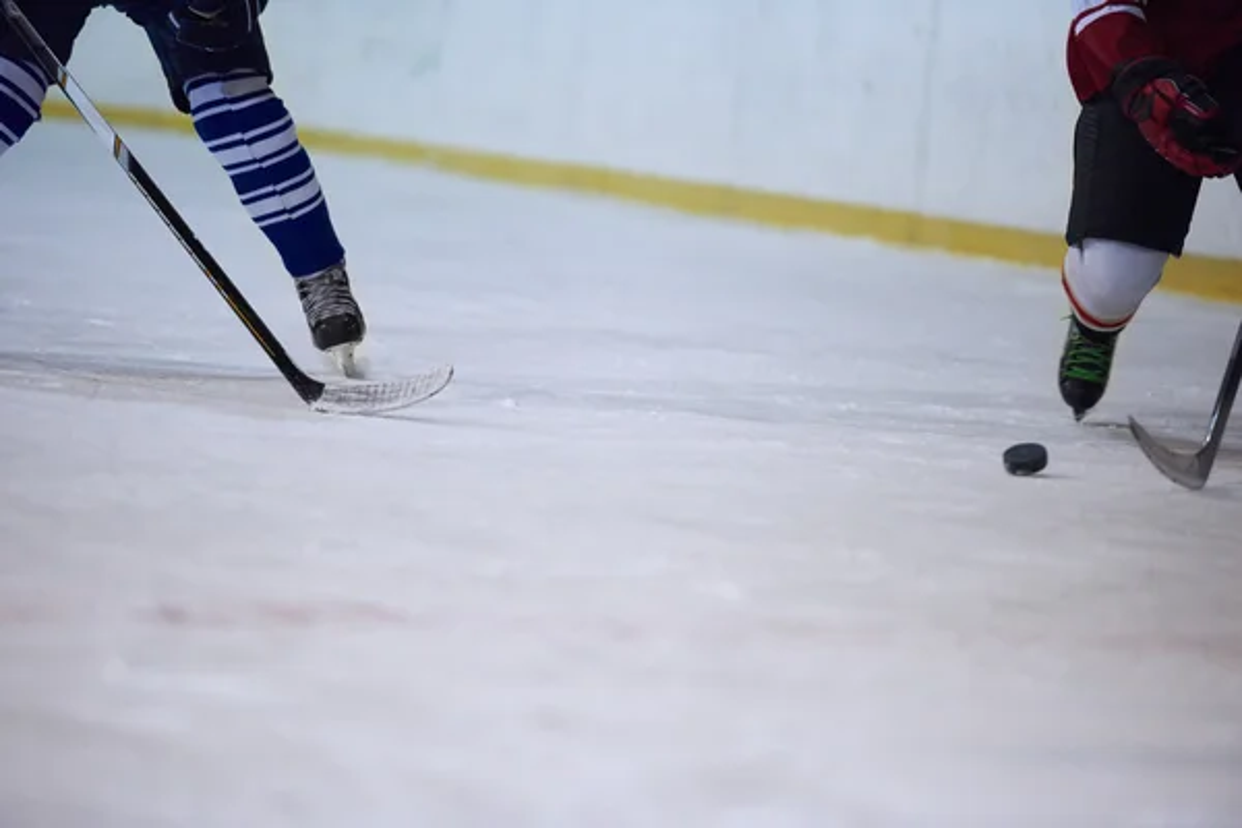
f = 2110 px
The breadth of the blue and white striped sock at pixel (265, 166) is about 0.14 meters.
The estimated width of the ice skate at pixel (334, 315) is 0.10 meters.
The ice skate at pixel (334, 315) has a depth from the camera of 3.94 meters.
